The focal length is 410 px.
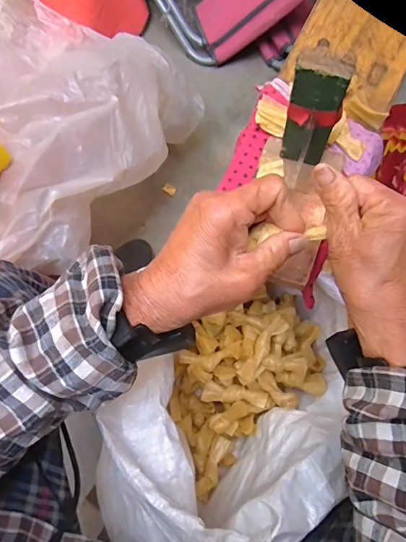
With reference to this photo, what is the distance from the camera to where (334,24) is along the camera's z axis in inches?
17.71

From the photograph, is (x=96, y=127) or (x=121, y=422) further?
(x=96, y=127)

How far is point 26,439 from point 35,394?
46mm

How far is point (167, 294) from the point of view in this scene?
0.253 meters

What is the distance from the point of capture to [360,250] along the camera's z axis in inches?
10.41

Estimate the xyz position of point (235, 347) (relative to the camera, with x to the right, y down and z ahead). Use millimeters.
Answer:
(34, 81, 431)

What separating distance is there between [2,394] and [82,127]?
37.6 cm

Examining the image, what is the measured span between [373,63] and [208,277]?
0.342m

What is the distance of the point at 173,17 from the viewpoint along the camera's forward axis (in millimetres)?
867

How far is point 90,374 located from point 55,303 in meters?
0.047

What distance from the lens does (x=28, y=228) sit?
459mm

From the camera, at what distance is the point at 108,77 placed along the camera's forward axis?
1.800 ft

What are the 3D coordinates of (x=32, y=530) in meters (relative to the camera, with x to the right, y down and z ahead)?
(-0.133, 0.202, 0.320)

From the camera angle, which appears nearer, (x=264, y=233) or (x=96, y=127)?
(x=264, y=233)

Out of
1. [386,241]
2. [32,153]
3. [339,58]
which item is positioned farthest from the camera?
[32,153]

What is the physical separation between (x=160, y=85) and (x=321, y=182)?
0.518 metres

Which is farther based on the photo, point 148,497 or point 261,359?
point 261,359

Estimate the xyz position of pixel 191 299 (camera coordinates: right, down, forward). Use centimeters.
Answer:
(-0.7, 1.7, 25.2)

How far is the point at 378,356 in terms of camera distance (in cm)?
25.9

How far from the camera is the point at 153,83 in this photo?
0.597 metres

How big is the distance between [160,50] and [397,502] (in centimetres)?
68.9

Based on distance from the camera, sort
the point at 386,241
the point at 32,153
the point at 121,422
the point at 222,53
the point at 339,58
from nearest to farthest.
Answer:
the point at 386,241 < the point at 339,58 < the point at 121,422 < the point at 32,153 < the point at 222,53

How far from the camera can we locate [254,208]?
25.2 cm
